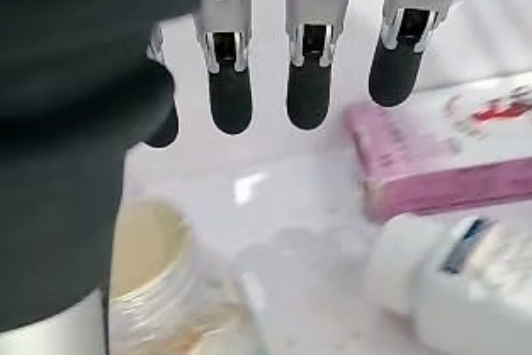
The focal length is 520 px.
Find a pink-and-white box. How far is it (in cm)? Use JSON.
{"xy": [497, 140], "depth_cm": 23.9}
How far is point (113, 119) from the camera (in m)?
0.054
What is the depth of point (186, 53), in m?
0.259
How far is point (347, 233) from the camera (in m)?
0.239
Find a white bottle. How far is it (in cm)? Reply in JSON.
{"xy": [500, 299], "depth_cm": 15.8}
